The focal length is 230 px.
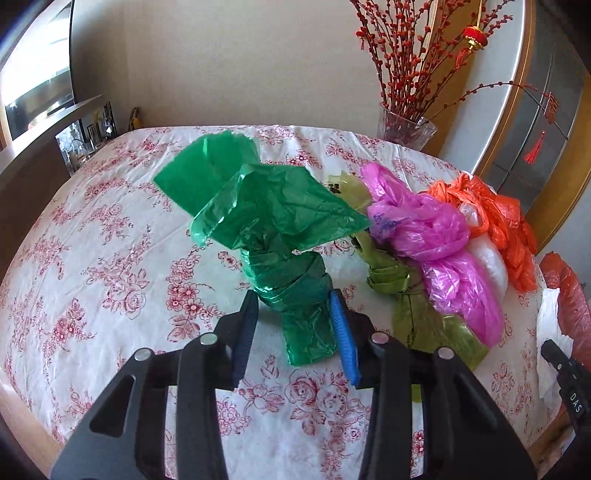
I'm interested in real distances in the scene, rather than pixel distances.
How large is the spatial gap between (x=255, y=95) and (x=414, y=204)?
0.677 metres

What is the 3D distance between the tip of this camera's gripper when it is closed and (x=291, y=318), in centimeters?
1.7

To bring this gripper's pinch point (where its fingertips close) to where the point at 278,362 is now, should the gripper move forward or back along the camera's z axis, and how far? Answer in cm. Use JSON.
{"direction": "back", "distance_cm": 2.1}

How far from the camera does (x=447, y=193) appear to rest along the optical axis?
0.529 feet

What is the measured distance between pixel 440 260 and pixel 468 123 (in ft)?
2.555

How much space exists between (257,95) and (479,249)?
72.4cm

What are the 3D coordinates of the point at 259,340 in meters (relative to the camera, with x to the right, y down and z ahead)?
(-0.019, 0.055, 0.116)

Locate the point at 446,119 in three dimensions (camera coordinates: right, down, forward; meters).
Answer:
(0.497, -0.398, 0.537)

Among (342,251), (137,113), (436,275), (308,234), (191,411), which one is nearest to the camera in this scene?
(191,411)

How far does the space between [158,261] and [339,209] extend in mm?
126

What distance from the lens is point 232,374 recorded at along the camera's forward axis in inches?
2.43

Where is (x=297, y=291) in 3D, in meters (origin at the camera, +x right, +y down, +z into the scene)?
(0.002, 0.024, 0.107)

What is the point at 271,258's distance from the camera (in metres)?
0.098

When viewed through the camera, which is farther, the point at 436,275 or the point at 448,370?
the point at 436,275

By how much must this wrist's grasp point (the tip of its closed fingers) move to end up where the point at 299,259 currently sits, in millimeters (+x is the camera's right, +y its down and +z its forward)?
(3, -26, -26)

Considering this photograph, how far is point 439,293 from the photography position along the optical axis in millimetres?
123

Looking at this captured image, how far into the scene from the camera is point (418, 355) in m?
0.069

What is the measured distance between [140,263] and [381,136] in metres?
0.479

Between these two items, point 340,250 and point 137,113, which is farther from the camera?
point 137,113

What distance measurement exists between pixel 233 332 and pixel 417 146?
0.501m

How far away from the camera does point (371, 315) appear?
135mm

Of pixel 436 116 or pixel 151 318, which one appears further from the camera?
pixel 436 116

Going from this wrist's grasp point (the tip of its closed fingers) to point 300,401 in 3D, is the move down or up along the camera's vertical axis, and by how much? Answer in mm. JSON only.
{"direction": "down", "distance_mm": 48}

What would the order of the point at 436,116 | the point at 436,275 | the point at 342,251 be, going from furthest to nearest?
the point at 436,116 > the point at 342,251 > the point at 436,275

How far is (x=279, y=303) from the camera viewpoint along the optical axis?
108 millimetres

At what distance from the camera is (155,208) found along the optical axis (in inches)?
6.77

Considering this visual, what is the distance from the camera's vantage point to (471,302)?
105 mm
